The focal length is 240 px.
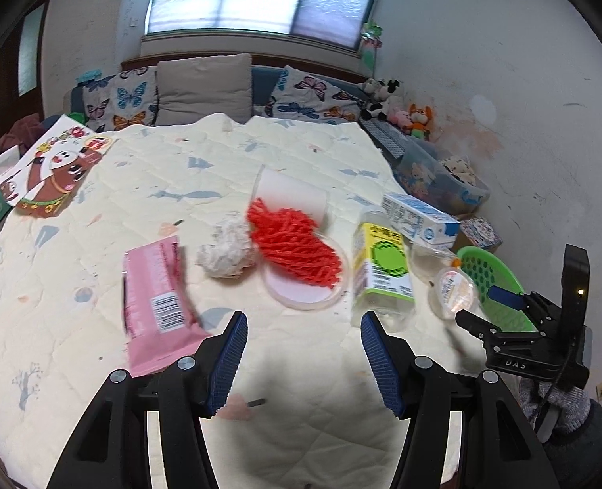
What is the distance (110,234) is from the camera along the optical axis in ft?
0.755

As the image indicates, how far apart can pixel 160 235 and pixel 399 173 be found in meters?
1.192

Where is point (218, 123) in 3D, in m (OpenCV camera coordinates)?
(-0.179, -0.264, 0.465)

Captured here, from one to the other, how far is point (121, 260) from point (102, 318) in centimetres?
7.1

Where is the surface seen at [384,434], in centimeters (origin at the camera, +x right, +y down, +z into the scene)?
(7.1, 15.9, 15.0)

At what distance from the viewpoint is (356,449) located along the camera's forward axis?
13.9 centimetres

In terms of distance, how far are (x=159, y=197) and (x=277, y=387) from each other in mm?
278

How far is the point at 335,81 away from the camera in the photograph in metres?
1.420

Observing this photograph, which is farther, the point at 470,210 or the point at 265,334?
the point at 470,210

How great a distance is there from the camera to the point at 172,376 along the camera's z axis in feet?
0.208

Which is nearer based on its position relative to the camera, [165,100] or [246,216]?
[246,216]

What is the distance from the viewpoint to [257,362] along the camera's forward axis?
17.9cm

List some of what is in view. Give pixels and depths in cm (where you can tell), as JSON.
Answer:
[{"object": "crumpled tissue", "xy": [225, 248], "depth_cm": 19.9}, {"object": "pink wrapper", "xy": [156, 290], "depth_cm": 17.0}, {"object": "cream quilted table", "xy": [295, 151], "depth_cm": 45.1}, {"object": "printed box", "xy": [52, 167]}, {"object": "yellow-green bottle", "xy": [382, 266], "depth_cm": 22.4}]

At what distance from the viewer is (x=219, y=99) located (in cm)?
119.5

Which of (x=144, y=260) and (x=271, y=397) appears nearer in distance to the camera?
(x=271, y=397)

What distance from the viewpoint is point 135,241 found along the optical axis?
23.2cm

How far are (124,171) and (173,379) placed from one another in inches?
15.51

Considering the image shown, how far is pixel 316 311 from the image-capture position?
0.740 ft
